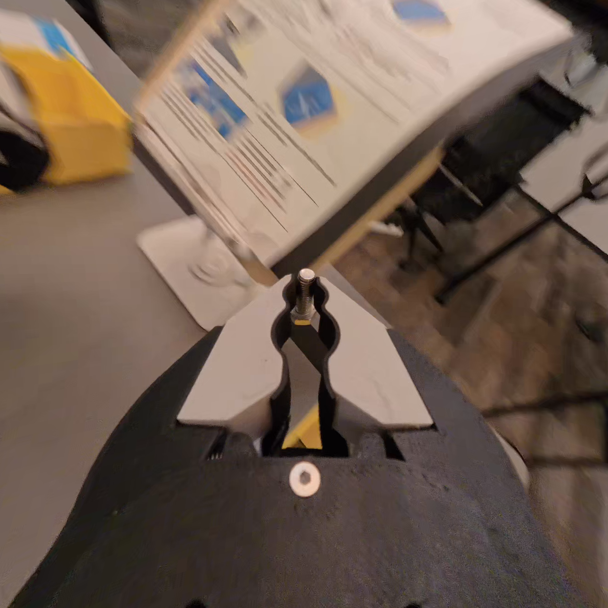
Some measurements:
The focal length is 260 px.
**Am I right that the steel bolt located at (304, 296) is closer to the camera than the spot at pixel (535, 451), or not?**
Yes.

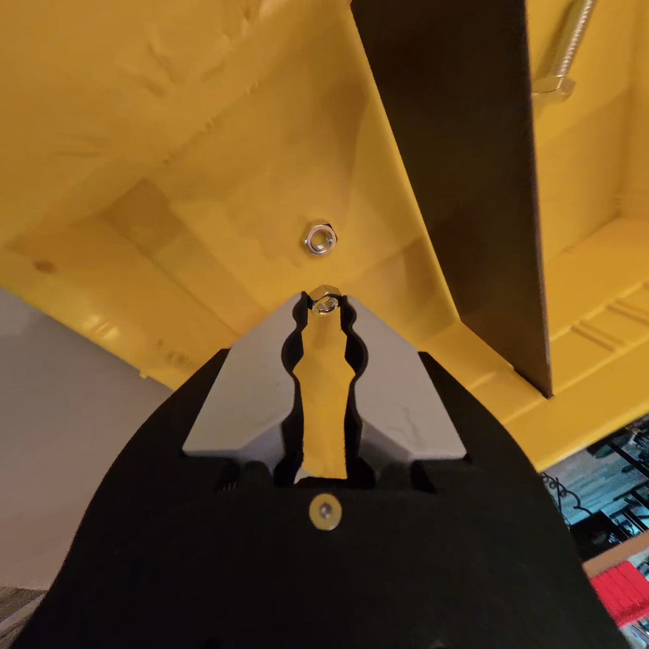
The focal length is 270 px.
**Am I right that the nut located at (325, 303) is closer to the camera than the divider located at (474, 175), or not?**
No.

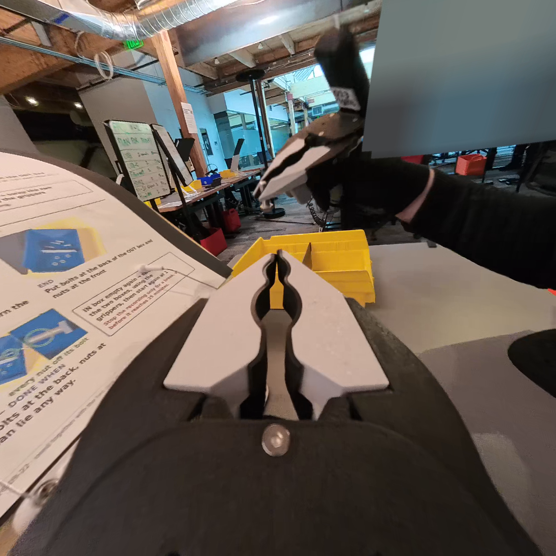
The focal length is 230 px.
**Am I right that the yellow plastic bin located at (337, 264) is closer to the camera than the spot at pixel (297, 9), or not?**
Yes.

